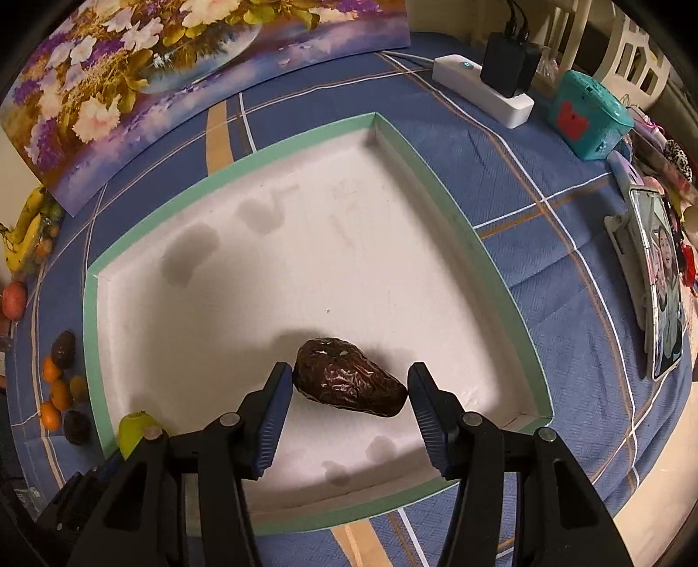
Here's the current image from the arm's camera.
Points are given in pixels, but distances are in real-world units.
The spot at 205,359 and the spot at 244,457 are 4.6 in apart.
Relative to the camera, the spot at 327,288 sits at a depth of 6.4 in.
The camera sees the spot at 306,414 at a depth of 5.6 in.
